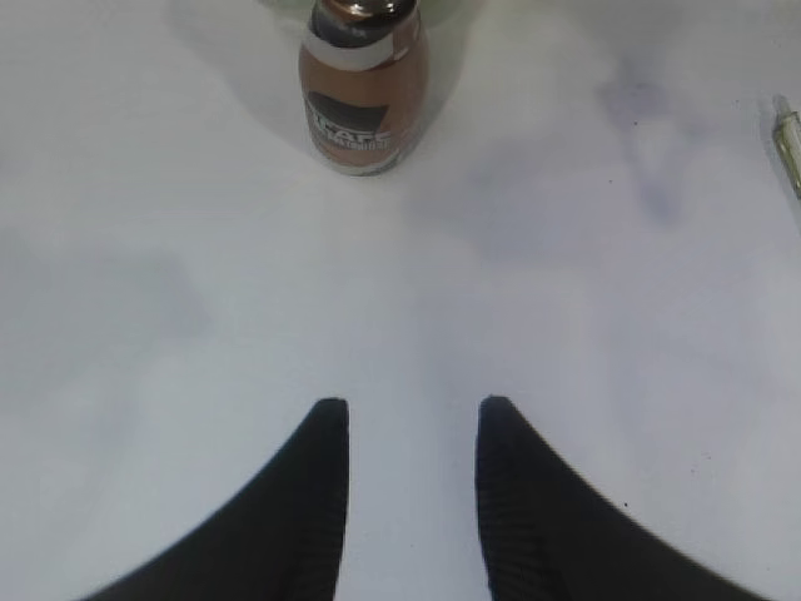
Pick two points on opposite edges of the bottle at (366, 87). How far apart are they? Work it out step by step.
True size: about 5.3 cm
Endpoints: (302, 87), (426, 87)
Apparent size = 426 - 302 = 124 px
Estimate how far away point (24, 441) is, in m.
0.309
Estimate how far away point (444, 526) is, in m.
0.317
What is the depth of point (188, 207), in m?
0.332
